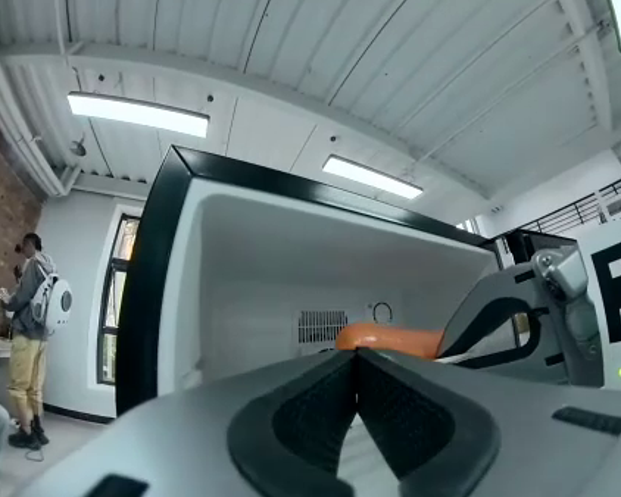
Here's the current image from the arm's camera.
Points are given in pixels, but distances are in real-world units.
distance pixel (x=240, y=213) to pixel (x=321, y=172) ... 8.3 feet
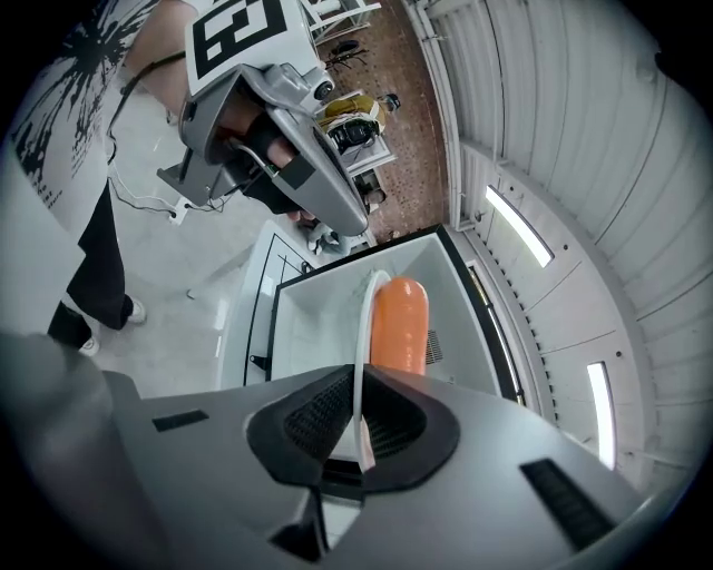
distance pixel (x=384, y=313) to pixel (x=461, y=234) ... 13.4 feet
